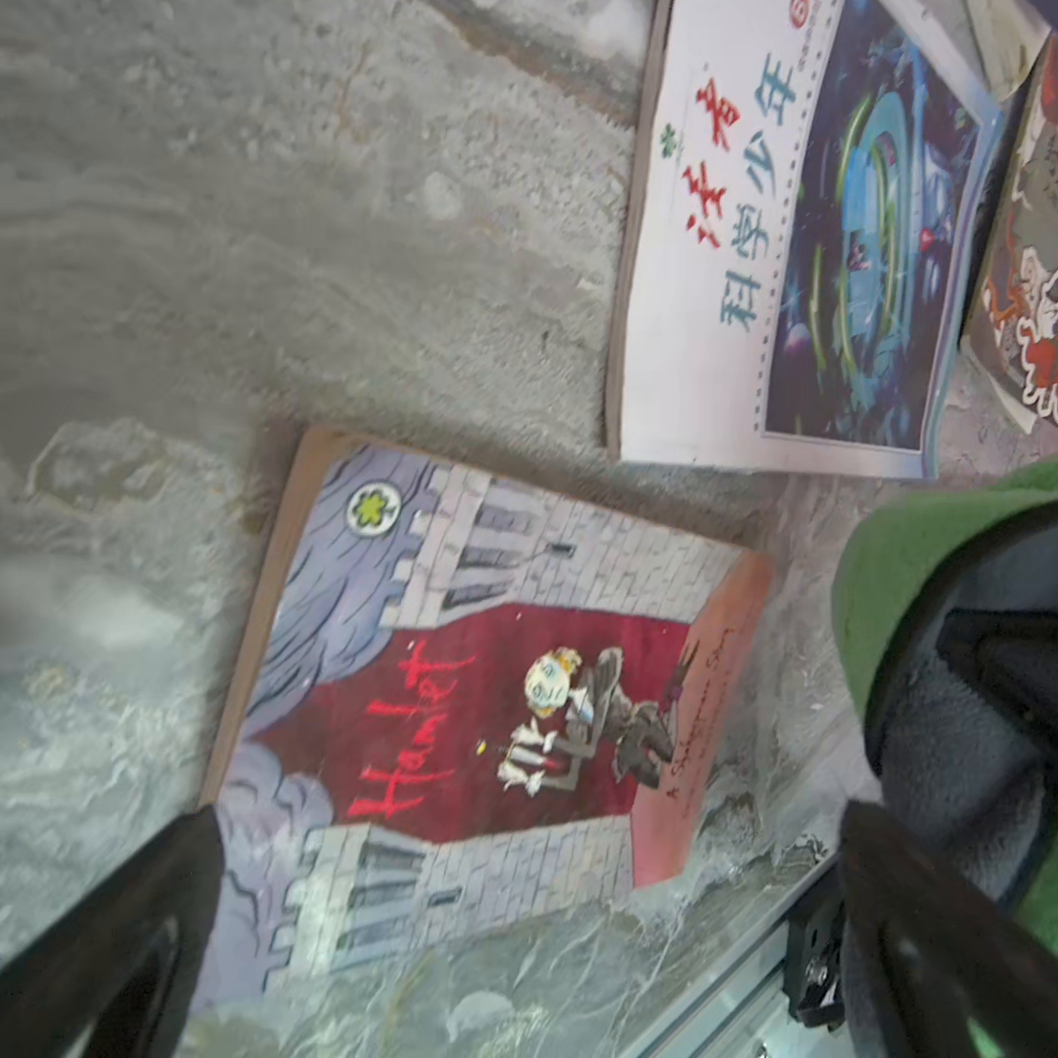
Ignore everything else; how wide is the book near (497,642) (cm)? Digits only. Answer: 13.5
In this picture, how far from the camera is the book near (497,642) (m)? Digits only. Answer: 0.184
